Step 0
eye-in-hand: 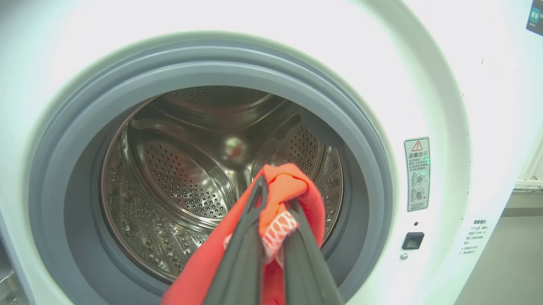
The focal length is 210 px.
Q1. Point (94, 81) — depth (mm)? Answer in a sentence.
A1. The distance between the lens and point (94, 81) is 147 mm.

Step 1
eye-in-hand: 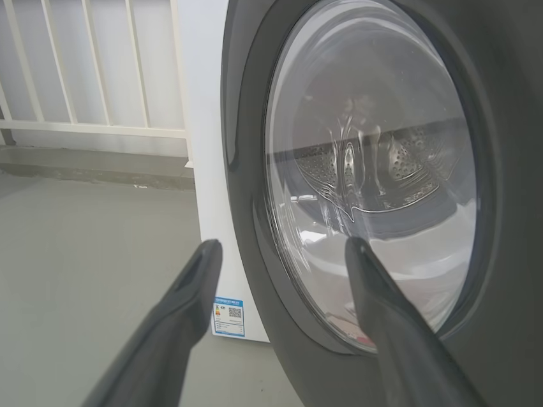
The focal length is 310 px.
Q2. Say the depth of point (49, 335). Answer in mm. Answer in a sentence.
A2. From where the picture was taken, point (49, 335) is about 619 mm away.

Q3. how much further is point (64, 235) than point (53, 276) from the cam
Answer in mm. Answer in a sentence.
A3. The depth of point (64, 235) exceeds that of point (53, 276) by 146 mm.

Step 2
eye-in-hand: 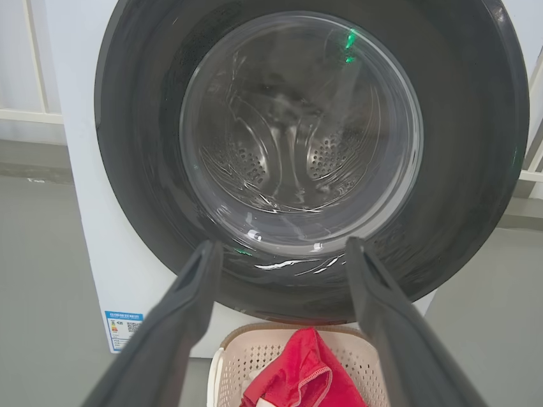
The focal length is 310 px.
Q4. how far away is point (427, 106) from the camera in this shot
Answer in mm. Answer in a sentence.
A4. The estimated depth of point (427, 106) from the camera is 399 mm.

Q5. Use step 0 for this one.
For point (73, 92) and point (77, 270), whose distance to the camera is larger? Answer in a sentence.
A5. Of point (73, 92) and point (77, 270), the more distant from the viewpoint is point (77, 270).

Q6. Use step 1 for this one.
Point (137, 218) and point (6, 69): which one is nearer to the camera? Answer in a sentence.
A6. Weighing point (137, 218) against point (6, 69) for camera distance, the nearer is point (137, 218).

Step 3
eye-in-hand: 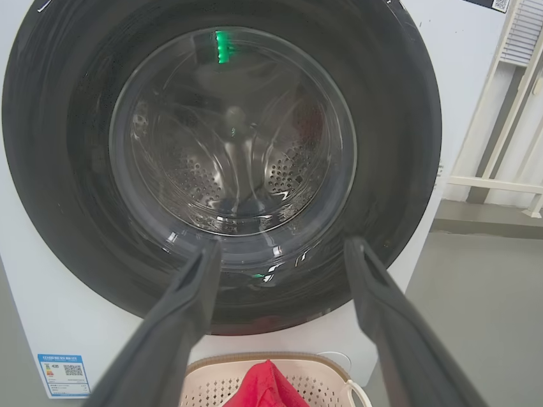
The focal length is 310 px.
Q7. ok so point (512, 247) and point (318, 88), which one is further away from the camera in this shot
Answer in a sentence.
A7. Of point (512, 247) and point (318, 88), the one farther from the camera is point (512, 247).

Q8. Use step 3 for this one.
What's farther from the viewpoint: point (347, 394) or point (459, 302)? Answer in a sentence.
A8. Between point (347, 394) and point (459, 302), the more distant from the lens is point (459, 302).

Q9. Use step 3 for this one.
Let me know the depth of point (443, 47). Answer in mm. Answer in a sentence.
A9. Measured from the camera, point (443, 47) is 338 mm away.

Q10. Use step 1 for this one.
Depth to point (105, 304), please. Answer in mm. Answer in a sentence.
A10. Relative to the camera, point (105, 304) sits at a depth of 705 mm.

